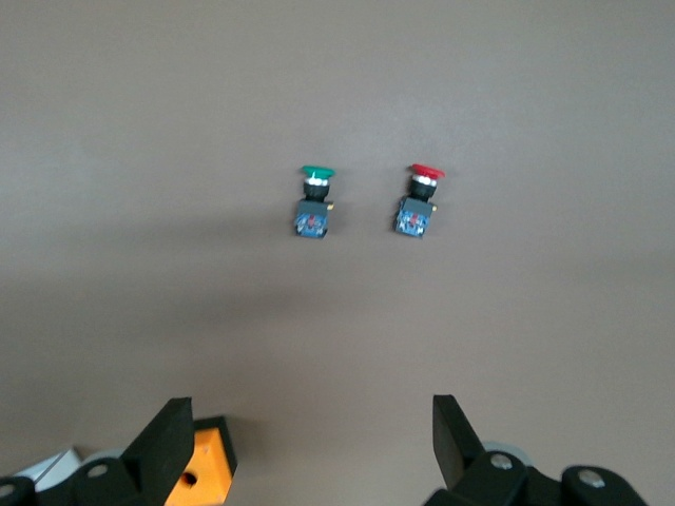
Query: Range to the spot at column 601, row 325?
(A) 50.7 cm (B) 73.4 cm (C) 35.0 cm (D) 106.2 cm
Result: (A)
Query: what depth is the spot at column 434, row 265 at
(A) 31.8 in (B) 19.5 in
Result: (B)
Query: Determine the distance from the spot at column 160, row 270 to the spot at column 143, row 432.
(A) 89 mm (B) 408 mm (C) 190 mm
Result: (B)
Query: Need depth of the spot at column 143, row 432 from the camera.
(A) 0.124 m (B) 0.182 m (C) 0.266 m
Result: (A)
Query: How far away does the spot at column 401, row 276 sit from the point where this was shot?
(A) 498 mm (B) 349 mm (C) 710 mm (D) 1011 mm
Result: (A)
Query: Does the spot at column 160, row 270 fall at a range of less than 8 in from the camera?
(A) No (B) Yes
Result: (A)
